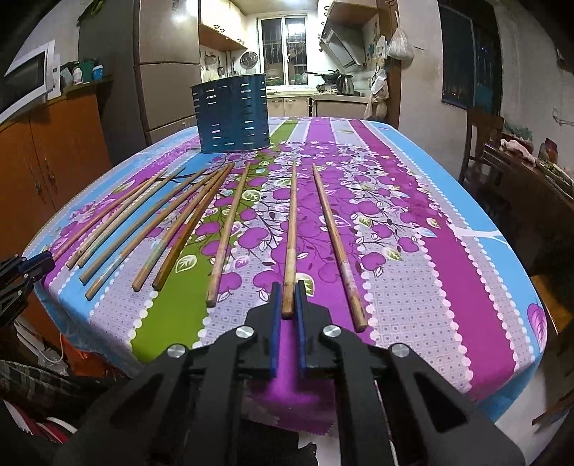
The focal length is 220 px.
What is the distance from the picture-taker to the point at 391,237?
0.168 m

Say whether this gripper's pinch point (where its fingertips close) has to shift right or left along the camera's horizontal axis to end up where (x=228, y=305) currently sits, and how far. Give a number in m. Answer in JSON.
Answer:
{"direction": "left", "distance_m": 0.038}

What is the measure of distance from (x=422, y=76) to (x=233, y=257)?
1.685 meters

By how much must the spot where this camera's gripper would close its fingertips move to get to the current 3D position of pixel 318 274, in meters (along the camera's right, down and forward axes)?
(0.019, -0.012, 0.014)

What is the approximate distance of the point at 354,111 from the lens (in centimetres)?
145.9

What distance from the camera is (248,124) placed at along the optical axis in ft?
1.103

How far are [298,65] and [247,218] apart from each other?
3.726 metres

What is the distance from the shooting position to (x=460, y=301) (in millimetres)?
112

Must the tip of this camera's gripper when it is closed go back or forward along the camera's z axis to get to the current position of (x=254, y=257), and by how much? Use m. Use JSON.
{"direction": "forward", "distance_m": 0.030}

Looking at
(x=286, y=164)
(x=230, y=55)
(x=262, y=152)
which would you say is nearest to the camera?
(x=286, y=164)

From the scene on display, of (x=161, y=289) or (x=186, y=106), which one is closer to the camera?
(x=161, y=289)

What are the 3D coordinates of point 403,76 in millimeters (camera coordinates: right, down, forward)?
(763, -1064, 1017)

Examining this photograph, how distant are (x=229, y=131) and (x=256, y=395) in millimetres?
384

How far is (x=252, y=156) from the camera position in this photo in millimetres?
343

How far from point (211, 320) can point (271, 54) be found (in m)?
3.858

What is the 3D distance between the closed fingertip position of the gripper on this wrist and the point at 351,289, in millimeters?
37

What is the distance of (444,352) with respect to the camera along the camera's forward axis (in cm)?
8.8

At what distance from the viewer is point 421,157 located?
34.7 centimetres

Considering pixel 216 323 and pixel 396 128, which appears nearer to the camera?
pixel 216 323

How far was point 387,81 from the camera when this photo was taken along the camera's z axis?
3.697ft

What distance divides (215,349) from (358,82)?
2.739 m

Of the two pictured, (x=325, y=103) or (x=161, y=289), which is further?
(x=325, y=103)

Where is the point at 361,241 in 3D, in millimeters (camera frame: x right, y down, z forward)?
(58, 3, 167)

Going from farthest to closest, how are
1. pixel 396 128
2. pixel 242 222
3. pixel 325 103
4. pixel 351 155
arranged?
pixel 325 103 → pixel 396 128 → pixel 351 155 → pixel 242 222

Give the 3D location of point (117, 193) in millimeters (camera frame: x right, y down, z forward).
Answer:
(-291, -74, 286)

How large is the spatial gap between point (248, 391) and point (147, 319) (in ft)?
0.268

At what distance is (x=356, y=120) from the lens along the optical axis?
639mm
